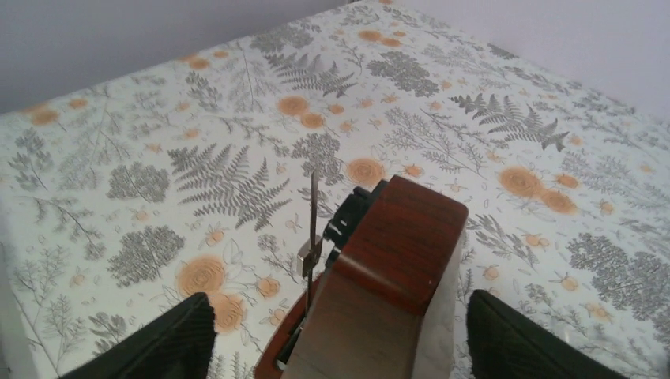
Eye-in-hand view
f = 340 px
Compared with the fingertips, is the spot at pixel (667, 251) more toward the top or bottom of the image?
The spot at pixel (667, 251) is nearer the top of the image than the fingertips.
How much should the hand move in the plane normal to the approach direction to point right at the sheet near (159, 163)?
The gripper should go 203mm to the left and 58mm down.
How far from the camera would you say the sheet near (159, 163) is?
Looks like 369mm.
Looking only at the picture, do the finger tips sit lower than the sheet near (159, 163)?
Yep.
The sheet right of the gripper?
Nope.
